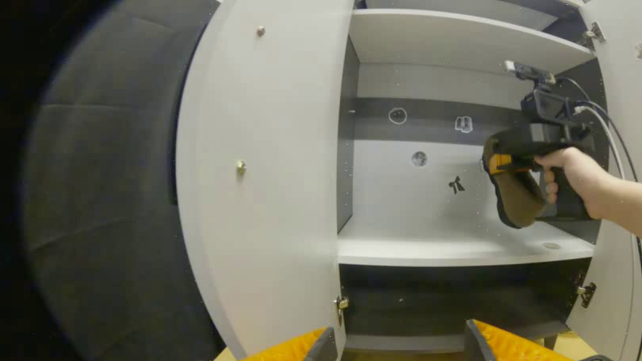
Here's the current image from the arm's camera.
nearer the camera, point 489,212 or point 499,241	point 499,241
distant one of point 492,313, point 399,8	point 399,8
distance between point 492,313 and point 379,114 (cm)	55.8
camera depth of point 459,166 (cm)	51.1
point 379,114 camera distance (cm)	54.0
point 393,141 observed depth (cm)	53.8
